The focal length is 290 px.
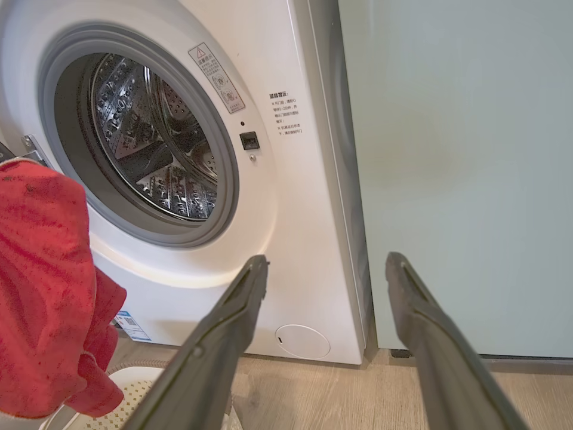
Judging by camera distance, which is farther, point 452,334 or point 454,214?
point 454,214

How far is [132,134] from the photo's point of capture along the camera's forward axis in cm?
69.3

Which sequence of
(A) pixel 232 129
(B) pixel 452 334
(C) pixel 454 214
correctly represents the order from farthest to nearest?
1. (A) pixel 232 129
2. (C) pixel 454 214
3. (B) pixel 452 334

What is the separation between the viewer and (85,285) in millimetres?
254

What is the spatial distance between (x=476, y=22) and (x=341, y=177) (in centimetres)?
20.7

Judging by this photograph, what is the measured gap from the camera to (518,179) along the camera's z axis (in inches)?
11.65

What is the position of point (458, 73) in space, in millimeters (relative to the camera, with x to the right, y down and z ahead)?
(170, -141, 266)

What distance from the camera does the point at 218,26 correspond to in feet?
1.014

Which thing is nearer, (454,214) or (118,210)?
(454,214)

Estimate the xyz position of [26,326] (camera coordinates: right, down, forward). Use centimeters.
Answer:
(-19.5, 8.4, 23.4)

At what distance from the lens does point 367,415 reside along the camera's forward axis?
49.5cm

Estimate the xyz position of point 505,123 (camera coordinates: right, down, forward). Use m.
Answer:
(0.228, -0.096, 0.274)

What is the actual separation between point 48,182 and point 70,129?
0.330 meters

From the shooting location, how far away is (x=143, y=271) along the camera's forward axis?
1.993 ft

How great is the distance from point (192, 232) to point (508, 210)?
0.477 metres

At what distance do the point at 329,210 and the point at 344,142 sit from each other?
9.3cm

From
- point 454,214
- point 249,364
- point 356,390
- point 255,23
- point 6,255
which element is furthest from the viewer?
point 249,364

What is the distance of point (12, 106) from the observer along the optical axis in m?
0.489

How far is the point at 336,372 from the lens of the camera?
1.906 ft

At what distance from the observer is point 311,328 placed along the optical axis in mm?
535

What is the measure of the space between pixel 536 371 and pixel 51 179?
75.9cm

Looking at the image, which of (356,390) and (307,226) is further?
(356,390)

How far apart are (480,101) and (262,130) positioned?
0.250 metres
